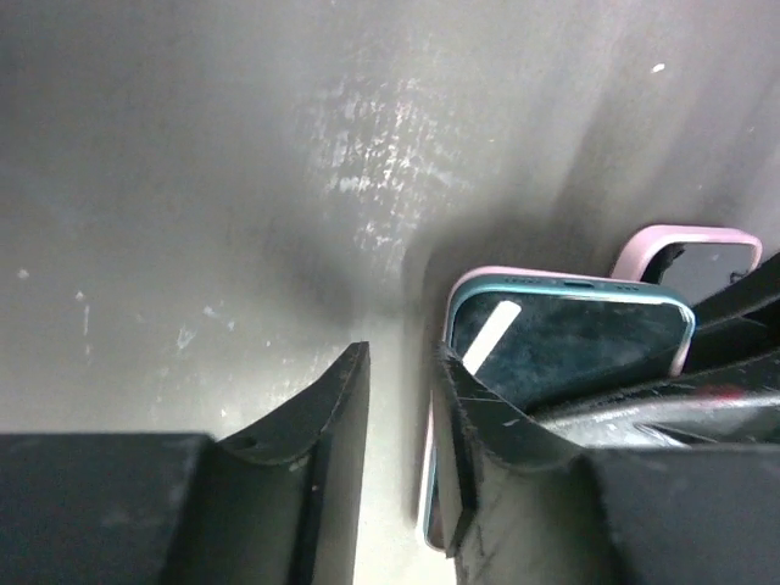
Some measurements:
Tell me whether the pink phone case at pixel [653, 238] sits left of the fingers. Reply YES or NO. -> NO.
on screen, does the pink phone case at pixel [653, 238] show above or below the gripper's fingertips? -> Above.
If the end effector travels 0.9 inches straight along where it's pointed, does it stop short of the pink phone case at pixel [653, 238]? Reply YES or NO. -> YES.
